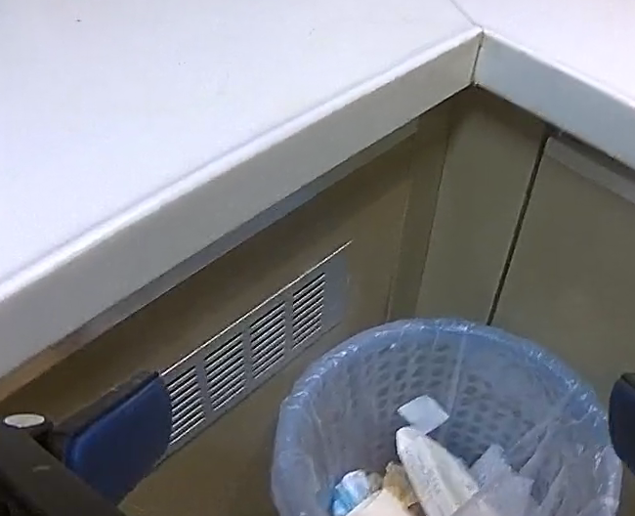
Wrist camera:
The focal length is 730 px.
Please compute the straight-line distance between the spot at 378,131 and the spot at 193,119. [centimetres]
10.4
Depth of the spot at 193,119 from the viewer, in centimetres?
33.9
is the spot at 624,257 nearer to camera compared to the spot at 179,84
No.
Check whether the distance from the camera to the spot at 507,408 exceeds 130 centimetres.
No.
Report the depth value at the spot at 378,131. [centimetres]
38.8
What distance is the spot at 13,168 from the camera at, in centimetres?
30.7
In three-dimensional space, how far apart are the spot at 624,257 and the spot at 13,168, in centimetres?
36.8
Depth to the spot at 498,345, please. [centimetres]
55.9
